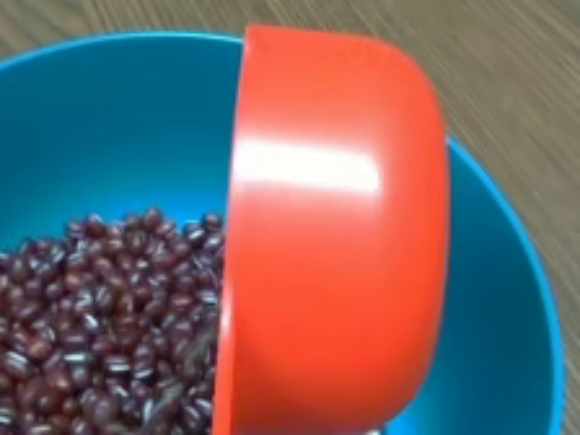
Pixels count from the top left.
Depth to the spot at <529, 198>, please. I'd estimate 36.5 cm.
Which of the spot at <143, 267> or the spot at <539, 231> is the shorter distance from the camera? That's the spot at <143, 267>.
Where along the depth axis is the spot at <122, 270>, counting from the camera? It's 24.6 cm away.
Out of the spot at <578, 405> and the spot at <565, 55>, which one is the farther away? The spot at <565, 55> sits farther back.
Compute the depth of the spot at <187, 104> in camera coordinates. Close to 24.7 cm.
